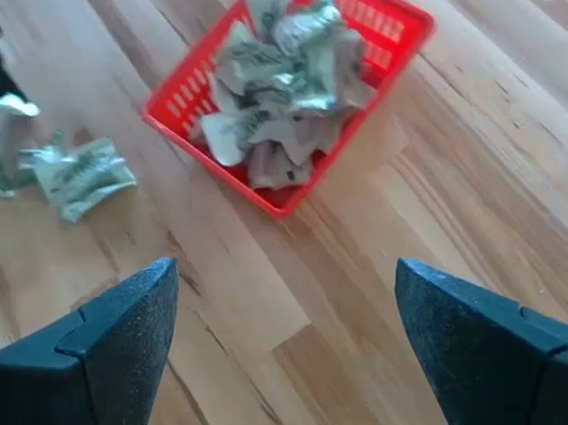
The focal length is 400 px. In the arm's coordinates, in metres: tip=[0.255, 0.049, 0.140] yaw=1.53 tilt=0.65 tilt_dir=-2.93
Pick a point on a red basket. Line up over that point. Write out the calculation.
Red basket: pixel (393, 25)
Spot straight below the gripper: (317, 297)
Error right in the image ≈ 0.055 m
Error up in the image ≈ 0.166 m
Image right, in the arm's axes = (cos(yaw), sin(yaw)) = (cos(1.53), sin(1.53)) = (0.041, 0.999)
Image up, in the arm's axes = (-sin(yaw), cos(yaw)) = (-0.999, 0.041)
Move = error right × image right + error up × image up = 0.055 × (0.041, 0.999) + 0.166 × (-0.999, 0.041) = (-0.164, 0.062) m
New position = tip + move = (0.255, 0.049) + (-0.164, 0.062) = (0.091, 0.111) m
Length of the move = √((-0.164)² + 0.062²) = 0.175 m
Lined up already (within 0.02 m)? 0.175 ≥ 0.02, so no
